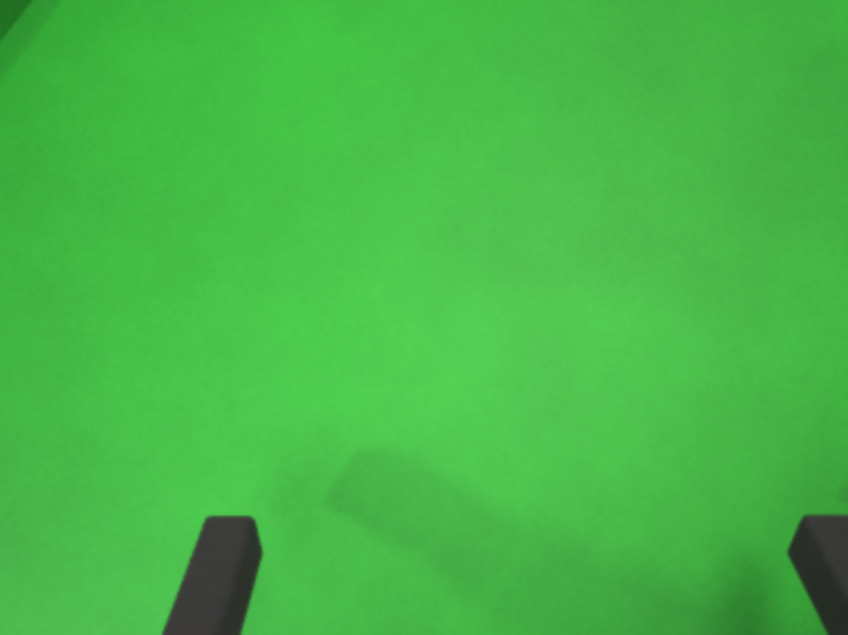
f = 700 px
[request] What distance lies between the tray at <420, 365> and the tips of the gripper?
A) 3 centimetres
B) 5 centimetres
[reply] A) 3 centimetres
[request] Is the target, the surface at <783, 148>, left or right of where the fingers are?
A) right
B) left
[reply] A) right
[request] Is the surface at <844, 363> on the left or right of the gripper as seen in the photo?
A) left
B) right
[reply] B) right
